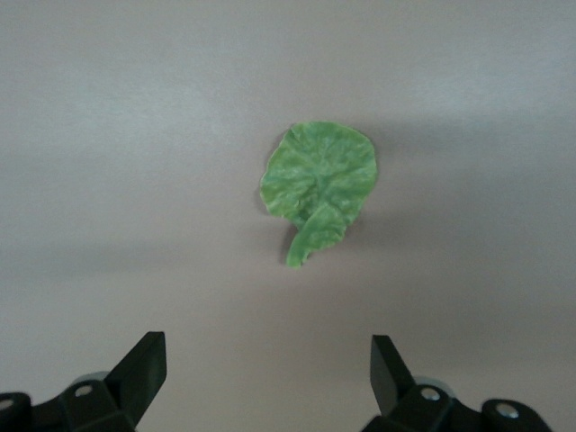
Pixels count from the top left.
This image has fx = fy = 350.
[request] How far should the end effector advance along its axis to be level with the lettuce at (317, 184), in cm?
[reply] 20.1cm
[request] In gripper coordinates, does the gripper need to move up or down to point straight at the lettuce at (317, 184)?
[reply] up
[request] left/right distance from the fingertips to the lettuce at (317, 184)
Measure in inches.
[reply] right: 1.5in
